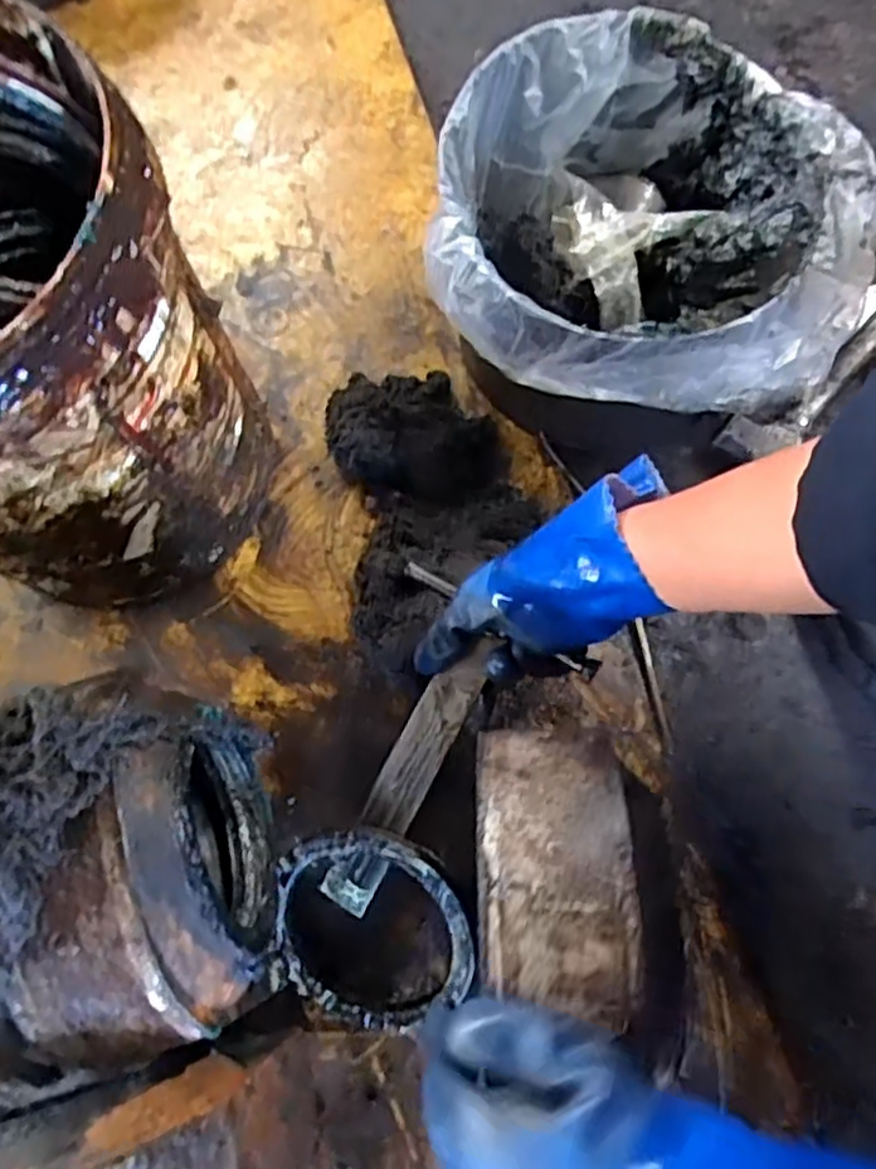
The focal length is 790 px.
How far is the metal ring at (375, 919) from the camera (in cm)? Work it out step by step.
Endpoints: (372, 830), (374, 1033)
Real size ≈ 14.7 cm
Apparent size = √((374 − 372)² + (1033 − 830)²) = 203 px
Depth = focal length × real size / apparent size = 790 × 14.7 / 203 = 57.2 cm
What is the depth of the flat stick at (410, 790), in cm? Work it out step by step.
Endpoints: (484, 640), (342, 906)
Real size ≈ 21.7 cm
Apparent size = √((484 − 342)² + (906 − 640)²) = 302 px
Depth = focal length × real size / apparent size = 790 × 21.7 / 302 = 56.8 cm
